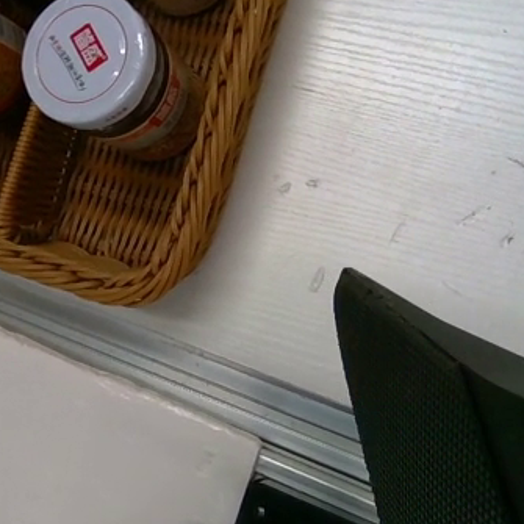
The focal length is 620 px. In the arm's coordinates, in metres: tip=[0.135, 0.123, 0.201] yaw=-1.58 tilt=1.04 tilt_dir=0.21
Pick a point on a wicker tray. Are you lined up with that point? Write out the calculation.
Wicker tray: pixel (39, 204)
Where the gripper would land, going straight down: (288, 283)
Error right in the picture ≈ -0.136 m
Error up in the picture ≈ 0.043 m
Picture right, in the arm's axes = (cos(yaw), sin(yaw)) = (cos(-1.58), sin(-1.58)) = (-0.009, -1.000)
Picture up, in the arm's axes = (-sin(yaw), cos(yaw)) = (1.000, -0.009)
Move = error right · picture right + error up · picture up = -0.136 · (-0.009, -1.000) + 0.043 · (1.000, -0.009) = (0.044, 0.136) m
New position = tip + move = (0.135, 0.123) + (0.044, 0.136) = (0.179, 0.259) m
Distance to move = √(0.044² + 0.136²) = 0.143 m
Lined up (within 0.02 m)? 0.143 ≥ 0.02, so no
